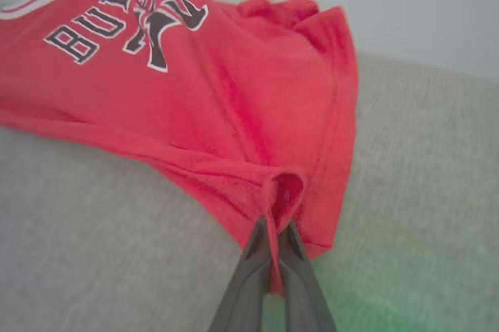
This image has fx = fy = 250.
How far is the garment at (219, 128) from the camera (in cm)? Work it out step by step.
Physical span: about 22.4 cm
Edges: (18, 128), (354, 128)
Span in the image = 354 - 18 = 336 px
Distance from the camera = focal length * physical span / span in the image = 250 * 22.4 / 336 = 16.7 cm
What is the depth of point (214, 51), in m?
0.18
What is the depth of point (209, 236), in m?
0.12
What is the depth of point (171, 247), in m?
0.12
